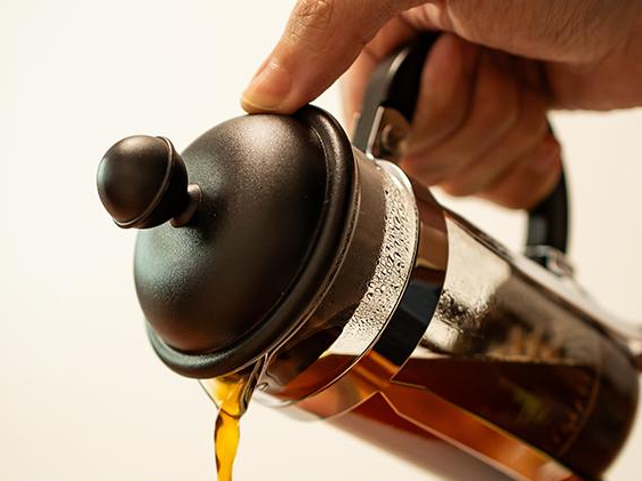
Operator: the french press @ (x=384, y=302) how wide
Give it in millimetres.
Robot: 114
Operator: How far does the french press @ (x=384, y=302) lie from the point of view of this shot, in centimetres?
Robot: 50.1
